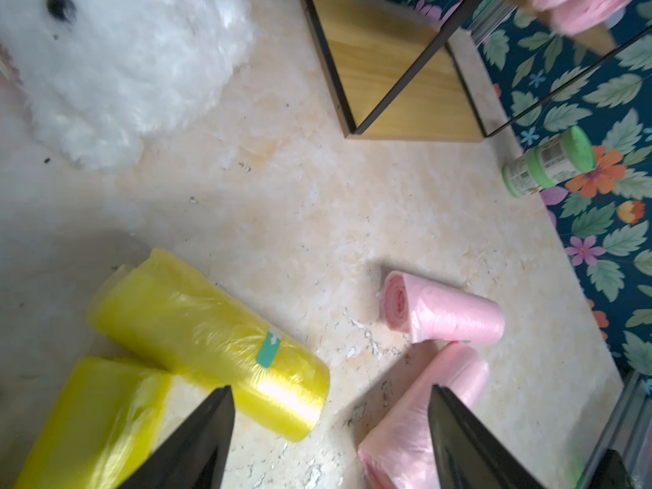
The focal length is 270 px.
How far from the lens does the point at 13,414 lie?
147 millimetres

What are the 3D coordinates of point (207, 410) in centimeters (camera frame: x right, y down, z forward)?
(-3.5, 4.7, 8.4)

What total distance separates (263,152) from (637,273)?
0.693m

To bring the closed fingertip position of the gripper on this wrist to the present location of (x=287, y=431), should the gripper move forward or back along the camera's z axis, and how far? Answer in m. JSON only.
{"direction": "forward", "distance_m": 0.073}

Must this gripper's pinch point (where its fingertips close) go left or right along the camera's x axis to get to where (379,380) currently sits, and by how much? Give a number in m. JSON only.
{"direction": "right", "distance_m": 0.046}

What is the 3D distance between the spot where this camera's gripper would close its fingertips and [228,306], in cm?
9.9

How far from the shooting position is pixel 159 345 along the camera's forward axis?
146 millimetres

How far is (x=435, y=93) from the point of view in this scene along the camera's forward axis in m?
0.424

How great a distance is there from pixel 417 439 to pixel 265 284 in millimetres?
159

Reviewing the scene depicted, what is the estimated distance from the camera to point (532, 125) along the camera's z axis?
0.584m

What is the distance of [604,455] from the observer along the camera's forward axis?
37.7cm

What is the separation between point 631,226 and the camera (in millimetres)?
483

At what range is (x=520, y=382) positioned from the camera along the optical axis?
34.3 cm

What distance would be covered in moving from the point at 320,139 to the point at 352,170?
0.155 ft

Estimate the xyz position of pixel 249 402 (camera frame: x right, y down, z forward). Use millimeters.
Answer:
(-44, 85, 159)

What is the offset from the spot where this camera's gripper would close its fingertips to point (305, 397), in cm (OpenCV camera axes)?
(-1.7, 3.8, 7.5)

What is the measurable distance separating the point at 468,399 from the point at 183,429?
0.235m

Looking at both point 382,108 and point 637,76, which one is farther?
point 637,76

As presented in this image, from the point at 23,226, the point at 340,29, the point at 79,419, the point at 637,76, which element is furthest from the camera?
the point at 637,76

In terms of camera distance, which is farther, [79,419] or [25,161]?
[25,161]

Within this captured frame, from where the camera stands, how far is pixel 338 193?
28.9 centimetres

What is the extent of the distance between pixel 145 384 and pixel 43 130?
15.7 cm

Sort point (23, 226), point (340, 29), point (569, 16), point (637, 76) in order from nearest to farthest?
point (23, 226) → point (569, 16) → point (340, 29) → point (637, 76)

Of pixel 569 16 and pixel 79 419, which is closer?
pixel 79 419

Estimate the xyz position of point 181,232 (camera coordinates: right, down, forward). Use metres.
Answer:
(-0.107, -0.008, 0.209)

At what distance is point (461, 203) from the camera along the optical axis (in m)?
0.390

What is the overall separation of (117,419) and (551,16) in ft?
1.207
